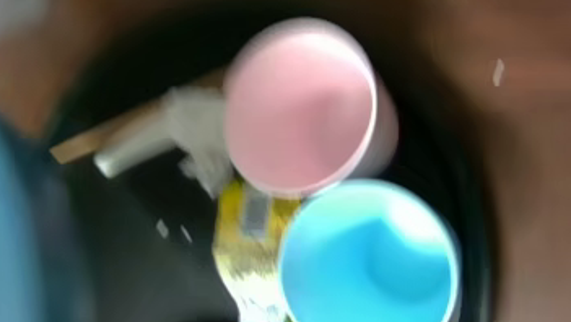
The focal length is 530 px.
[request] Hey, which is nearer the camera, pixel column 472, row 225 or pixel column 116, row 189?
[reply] pixel column 472, row 225
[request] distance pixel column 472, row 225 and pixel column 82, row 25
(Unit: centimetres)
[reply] 34.1 cm
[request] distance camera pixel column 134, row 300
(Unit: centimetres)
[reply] 37.8 cm
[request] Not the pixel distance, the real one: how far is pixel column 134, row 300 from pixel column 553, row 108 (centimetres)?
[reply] 29.3 cm
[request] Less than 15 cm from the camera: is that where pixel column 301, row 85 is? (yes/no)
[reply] no
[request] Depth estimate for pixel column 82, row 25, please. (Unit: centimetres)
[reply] 43.2 cm
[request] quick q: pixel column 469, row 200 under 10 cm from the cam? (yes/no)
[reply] no
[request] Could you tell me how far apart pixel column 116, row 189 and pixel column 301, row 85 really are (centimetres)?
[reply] 18.7 cm
